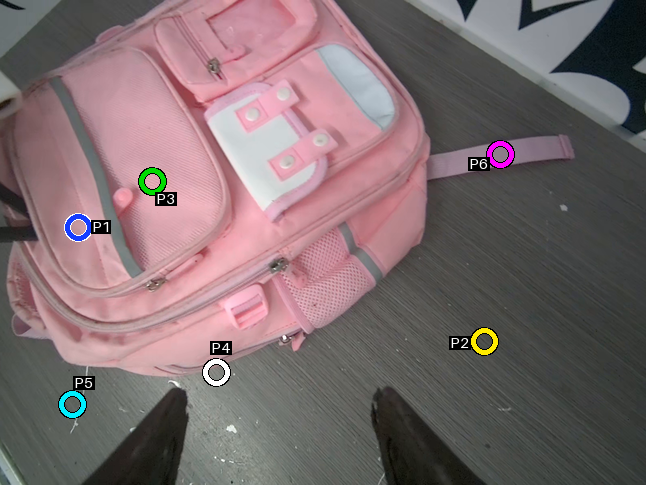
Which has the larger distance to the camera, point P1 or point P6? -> point P6
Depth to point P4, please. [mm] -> 280 mm
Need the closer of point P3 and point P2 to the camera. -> point P3
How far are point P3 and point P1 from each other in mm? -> 67 mm
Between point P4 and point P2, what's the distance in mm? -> 278 mm
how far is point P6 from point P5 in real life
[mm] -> 548 mm
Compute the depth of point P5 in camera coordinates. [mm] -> 266 mm
